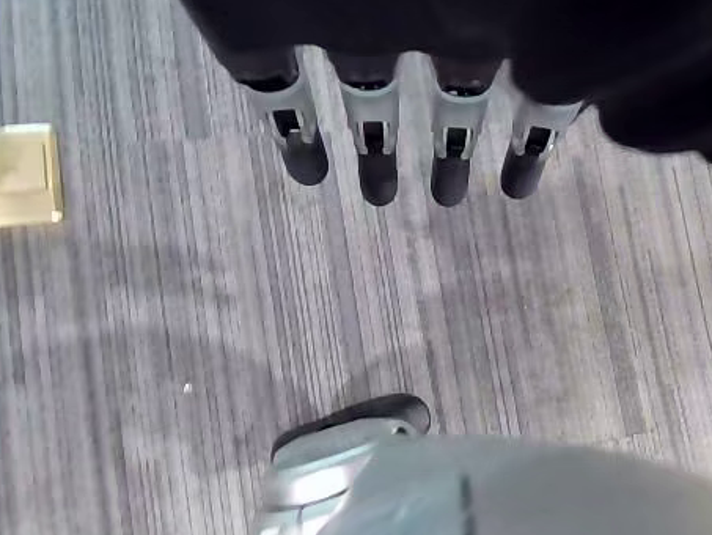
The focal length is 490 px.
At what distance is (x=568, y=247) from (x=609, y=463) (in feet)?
1.600

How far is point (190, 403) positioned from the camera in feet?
1.853

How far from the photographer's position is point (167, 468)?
21.59 inches

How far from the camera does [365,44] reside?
0.259 feet

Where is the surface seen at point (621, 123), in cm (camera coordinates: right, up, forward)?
(5.3, 2.9, 9.4)

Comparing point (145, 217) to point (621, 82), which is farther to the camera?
point (145, 217)

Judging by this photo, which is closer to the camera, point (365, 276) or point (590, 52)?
point (590, 52)

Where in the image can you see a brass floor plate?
[5, 177]

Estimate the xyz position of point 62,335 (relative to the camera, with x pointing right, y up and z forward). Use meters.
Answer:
(-0.315, -0.076, 0.573)

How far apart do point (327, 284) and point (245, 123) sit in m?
0.219

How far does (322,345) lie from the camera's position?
22.95 inches

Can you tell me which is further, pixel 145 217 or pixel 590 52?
pixel 145 217

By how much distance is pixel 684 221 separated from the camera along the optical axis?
24.17 inches

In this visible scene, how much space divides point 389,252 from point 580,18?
0.537m

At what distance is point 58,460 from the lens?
545mm

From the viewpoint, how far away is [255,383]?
0.573m

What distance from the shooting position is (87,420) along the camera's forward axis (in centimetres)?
55.6

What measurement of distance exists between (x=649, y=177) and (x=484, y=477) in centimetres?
61.4
